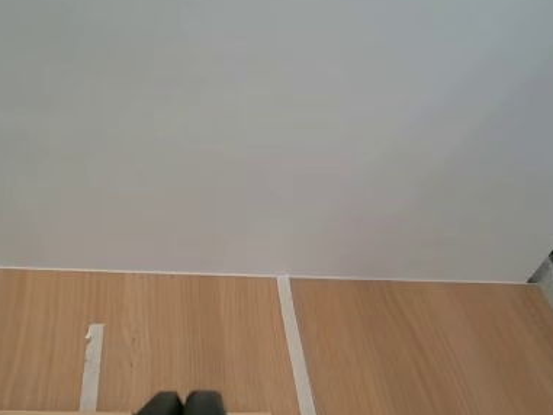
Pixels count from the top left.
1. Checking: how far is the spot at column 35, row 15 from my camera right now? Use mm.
327 mm
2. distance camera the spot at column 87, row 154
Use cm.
40.1 cm
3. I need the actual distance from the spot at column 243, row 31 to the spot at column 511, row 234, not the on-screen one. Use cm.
31.9 cm
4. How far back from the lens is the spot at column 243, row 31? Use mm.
352 mm
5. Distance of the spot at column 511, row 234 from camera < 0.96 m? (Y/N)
Y
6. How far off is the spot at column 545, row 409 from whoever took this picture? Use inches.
18.1 in
